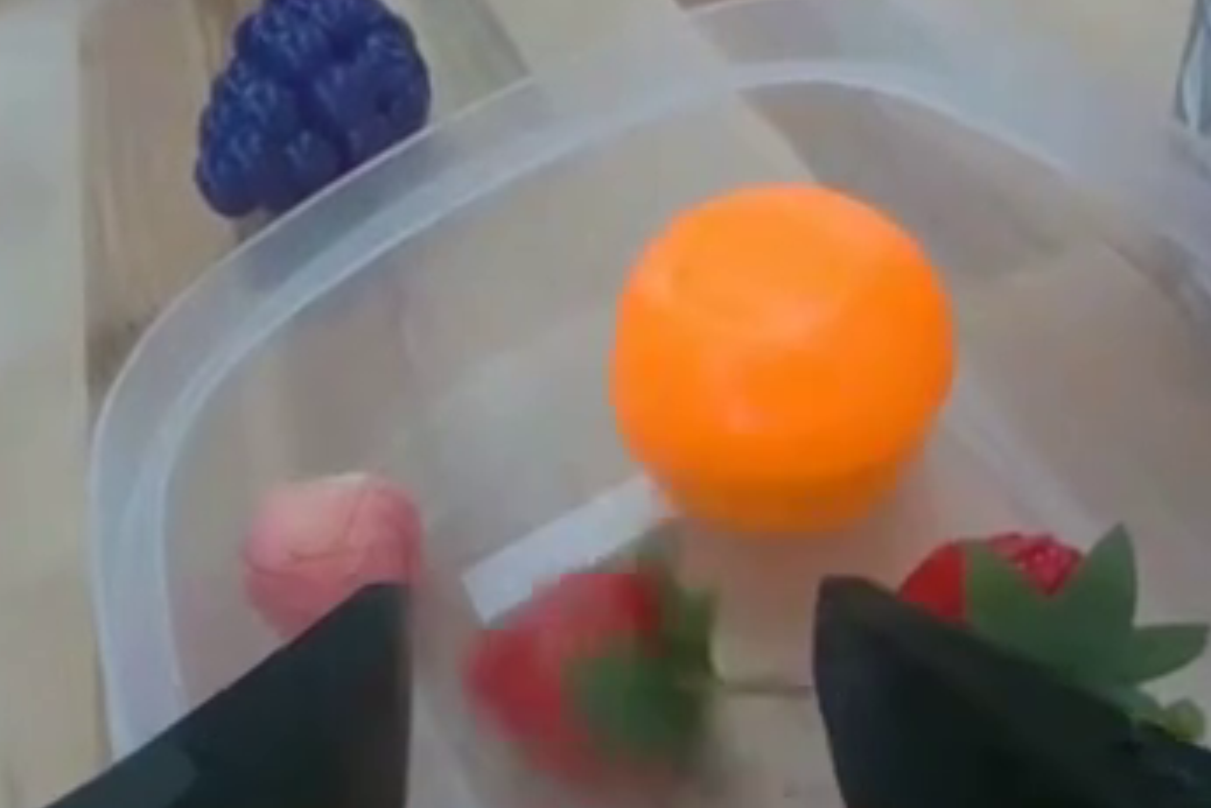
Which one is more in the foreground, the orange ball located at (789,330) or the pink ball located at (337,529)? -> The orange ball is nearer.
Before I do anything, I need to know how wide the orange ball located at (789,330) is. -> Just about 5.1 centimeters.
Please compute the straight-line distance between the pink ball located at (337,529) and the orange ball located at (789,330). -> Just about 7.9 centimeters.
